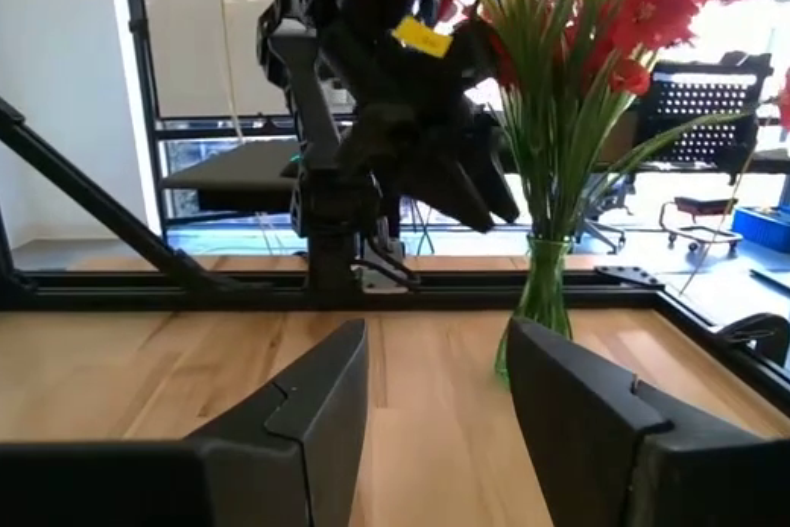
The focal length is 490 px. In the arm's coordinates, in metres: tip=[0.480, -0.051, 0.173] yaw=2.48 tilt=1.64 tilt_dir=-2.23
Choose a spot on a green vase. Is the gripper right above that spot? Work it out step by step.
Green vase: at (543, 298)
Going straight down, the gripper lands: below the image
Error right in the image ≈ 0.089 m
Error up in the image ≈ 0.210 m
Image right, in the arm's axes = (cos(yaw), sin(yaw)) = (cos(2.48), sin(2.48)) = (-0.789, 0.614)
Image up, in the arm's axes = (-sin(yaw), cos(yaw)) = (-0.614, -0.789)
Move = error right · image right + error up · image up = 0.089 · (-0.789, 0.614) + 0.210 · (-0.614, -0.789) = (-0.199, -0.111) m
New position = tip + move = (0.480, -0.051) + (-0.199, -0.111) = (0.281, -0.162) m
Length of the move = √((-0.199)² + (-0.111)²) = 0.228 m
Lined up (within 0.02 m)? 0.228 ≥ 0.02, so no
